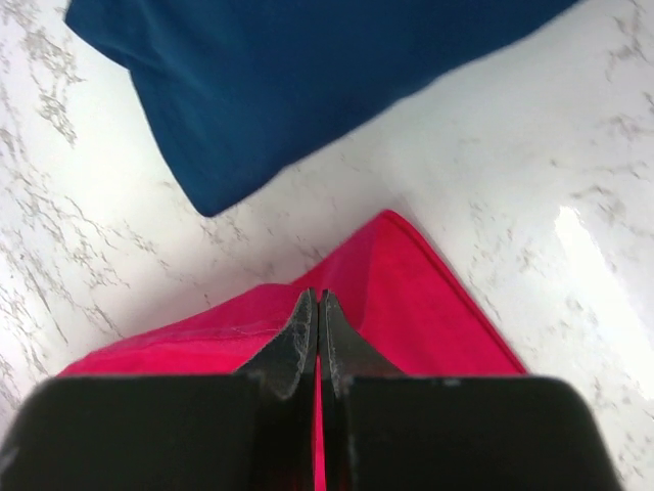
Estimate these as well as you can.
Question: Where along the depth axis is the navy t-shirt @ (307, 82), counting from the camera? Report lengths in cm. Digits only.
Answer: 18

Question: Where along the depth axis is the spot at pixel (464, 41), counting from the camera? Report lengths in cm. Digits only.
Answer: 16

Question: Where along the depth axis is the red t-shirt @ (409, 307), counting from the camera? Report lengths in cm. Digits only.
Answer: 22

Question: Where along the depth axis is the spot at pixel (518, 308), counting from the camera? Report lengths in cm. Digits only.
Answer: 20

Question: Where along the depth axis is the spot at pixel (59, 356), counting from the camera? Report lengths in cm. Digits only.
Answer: 40

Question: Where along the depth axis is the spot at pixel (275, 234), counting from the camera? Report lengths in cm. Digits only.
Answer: 25

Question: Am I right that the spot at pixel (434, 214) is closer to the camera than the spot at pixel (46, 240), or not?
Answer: Yes

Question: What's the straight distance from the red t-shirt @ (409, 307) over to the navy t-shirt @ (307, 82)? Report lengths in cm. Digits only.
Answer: 13

